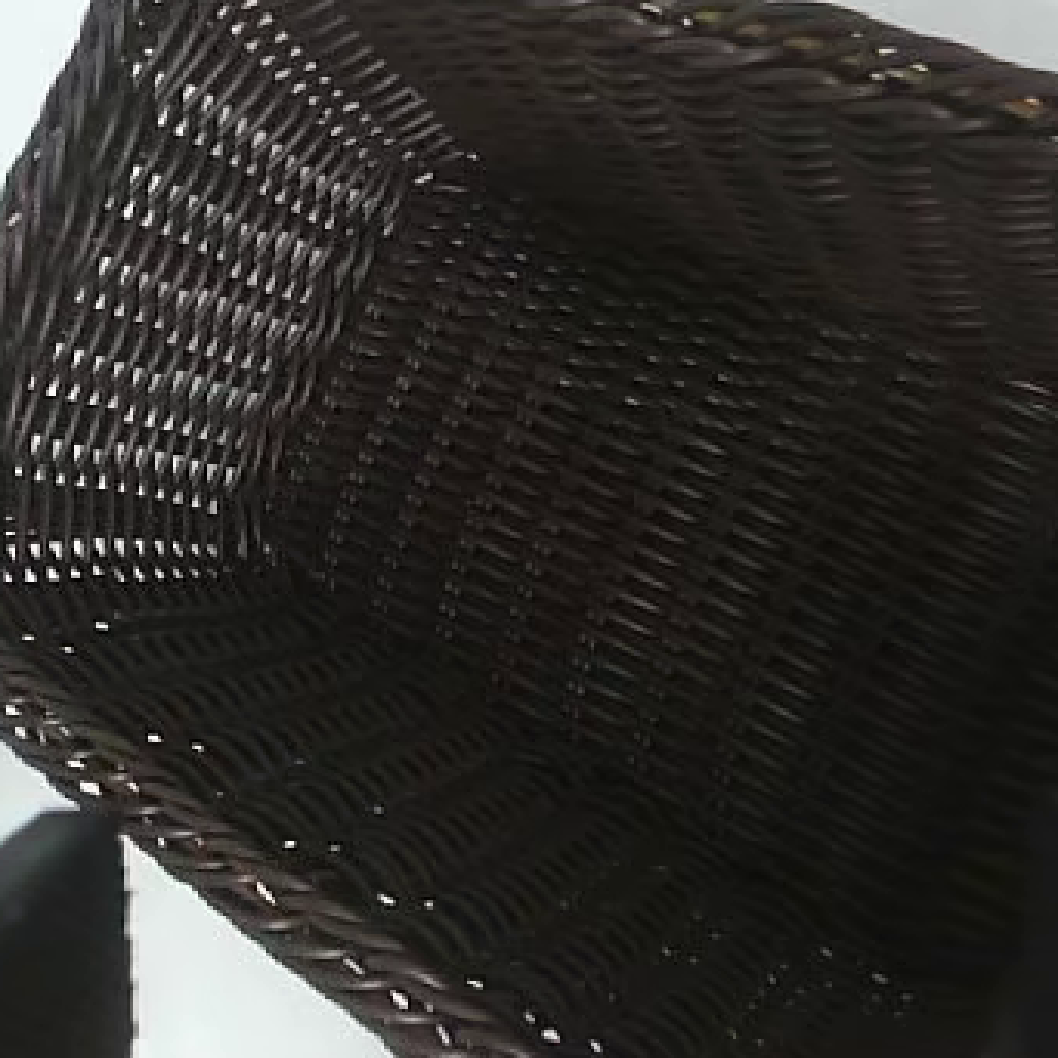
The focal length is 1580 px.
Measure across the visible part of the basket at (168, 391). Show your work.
Actual span ≈ 19.5 cm
Edge pixels: (383, 1044), (875, 24)
Apparent span = √((875 - 383)² + (1044 - 24)²) = 1132 px
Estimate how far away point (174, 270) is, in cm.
39.0
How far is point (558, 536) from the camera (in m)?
0.382
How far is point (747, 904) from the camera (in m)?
0.333
